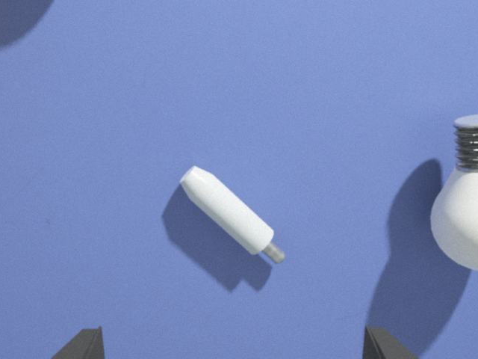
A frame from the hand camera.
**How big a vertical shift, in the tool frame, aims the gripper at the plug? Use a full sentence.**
In the gripper's frame, the plug sits relative to its pointing line, up or down, at 1.1 centimeters up.

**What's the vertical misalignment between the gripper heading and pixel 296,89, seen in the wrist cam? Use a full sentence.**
Aligning the fingers with pixel 296,89, as seen in the wrist camera, takes a vertical move of 5.4 centimeters up.

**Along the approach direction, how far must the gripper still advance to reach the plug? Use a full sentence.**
Measured along the approach axis, the fingertips are short of the plug by 6.1 centimeters.

